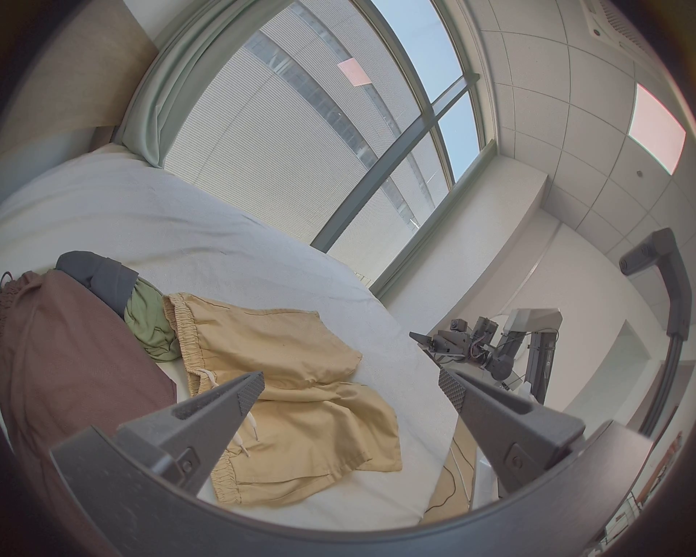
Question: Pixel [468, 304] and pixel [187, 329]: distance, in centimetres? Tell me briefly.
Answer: The straight-line distance between pixel [468, 304] and pixel [187, 329] is 284.9 cm.

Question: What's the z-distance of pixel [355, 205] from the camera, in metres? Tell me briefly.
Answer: Looking through the camera, pixel [355, 205] is about 1.461 m away.

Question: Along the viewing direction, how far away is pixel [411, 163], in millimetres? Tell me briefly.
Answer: Along the camera's viewing axis, pixel [411, 163] is 1543 mm out.

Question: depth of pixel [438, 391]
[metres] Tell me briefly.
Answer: The camera is separated from pixel [438, 391] by 0.780 m.

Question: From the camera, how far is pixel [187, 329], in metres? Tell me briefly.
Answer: The range from the camera to pixel [187, 329] is 0.215 m.

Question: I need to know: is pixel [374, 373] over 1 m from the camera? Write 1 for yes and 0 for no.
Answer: 0

